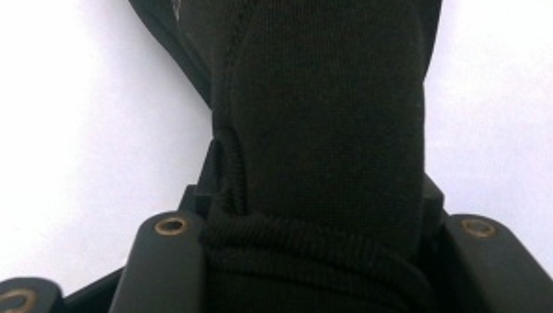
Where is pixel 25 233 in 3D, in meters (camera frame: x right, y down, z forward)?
(-0.070, 0.021, 0.110)

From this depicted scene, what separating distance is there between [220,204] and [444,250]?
0.043 meters

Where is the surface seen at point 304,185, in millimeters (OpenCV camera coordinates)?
(5, 5, 68)

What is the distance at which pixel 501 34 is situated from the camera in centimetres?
13.3

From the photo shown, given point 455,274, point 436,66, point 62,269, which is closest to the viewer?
point 455,274

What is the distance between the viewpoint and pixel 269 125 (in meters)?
0.071

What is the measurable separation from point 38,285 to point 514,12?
153 mm

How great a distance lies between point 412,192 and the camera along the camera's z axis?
7.0 centimetres

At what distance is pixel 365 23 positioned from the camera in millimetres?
72

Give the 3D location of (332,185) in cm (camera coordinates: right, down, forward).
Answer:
(0.9, 0.5, 6.8)

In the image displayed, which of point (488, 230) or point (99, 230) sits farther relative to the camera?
point (99, 230)

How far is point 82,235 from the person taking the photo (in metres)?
0.111

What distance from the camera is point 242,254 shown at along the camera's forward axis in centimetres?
6.6

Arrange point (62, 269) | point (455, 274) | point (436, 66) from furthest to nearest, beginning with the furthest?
point (436, 66) > point (62, 269) > point (455, 274)

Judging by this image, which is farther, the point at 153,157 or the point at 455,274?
the point at 153,157

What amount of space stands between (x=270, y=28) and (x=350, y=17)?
0.014m

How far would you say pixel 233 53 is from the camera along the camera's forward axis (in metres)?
0.077

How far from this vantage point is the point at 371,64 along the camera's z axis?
7.0 cm

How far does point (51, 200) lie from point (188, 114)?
0.046 meters

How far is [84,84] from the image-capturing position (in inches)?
4.84

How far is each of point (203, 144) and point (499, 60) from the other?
98mm

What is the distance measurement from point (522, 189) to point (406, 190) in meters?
0.071
